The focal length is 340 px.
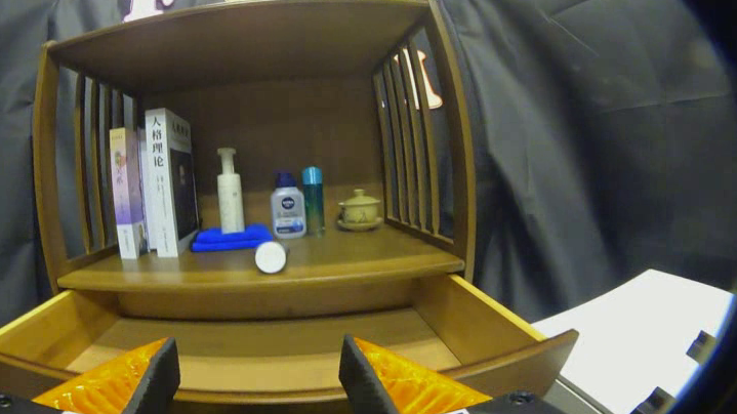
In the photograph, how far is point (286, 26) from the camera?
0.413m

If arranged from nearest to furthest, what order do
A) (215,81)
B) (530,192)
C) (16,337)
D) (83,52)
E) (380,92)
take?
(16,337)
(83,52)
(215,81)
(380,92)
(530,192)

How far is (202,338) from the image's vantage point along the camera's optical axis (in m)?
0.392

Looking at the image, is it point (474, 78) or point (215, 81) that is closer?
point (215, 81)

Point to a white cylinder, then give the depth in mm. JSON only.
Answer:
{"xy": [271, 256], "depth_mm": 384}

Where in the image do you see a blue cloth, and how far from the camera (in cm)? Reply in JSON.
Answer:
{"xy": [232, 239], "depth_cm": 50.9}

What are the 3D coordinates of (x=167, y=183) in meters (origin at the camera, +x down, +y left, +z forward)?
(-0.042, 0.300, 0.441)

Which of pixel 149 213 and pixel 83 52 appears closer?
pixel 83 52

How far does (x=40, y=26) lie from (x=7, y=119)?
57.6 centimetres

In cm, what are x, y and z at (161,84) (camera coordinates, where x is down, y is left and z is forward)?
(-28.9, 39.0, 53.1)

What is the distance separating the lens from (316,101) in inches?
26.80

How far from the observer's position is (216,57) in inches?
18.70

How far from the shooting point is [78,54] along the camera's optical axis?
305 mm

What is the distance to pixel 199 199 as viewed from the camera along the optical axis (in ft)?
2.063

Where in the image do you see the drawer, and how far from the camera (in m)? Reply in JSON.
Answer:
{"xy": [256, 346], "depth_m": 0.384}

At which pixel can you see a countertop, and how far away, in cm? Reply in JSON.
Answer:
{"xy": [358, 256], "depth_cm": 45.3}

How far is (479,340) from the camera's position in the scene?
31.9 centimetres

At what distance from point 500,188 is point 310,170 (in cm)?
79.5

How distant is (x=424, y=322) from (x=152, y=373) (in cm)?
41.0

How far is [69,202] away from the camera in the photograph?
0.699 meters

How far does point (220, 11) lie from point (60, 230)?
1.326 feet
